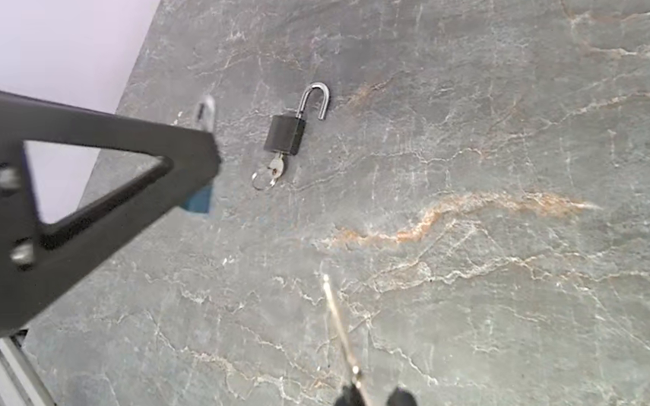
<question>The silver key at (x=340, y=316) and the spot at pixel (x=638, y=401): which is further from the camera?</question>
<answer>The silver key at (x=340, y=316)</answer>
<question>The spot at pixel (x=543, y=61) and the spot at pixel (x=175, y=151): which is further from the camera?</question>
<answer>The spot at pixel (x=543, y=61)</answer>
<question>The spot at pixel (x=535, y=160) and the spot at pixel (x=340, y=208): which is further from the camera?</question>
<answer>The spot at pixel (x=340, y=208)</answer>
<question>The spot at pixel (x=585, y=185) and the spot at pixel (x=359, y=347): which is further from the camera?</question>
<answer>The spot at pixel (x=359, y=347)</answer>
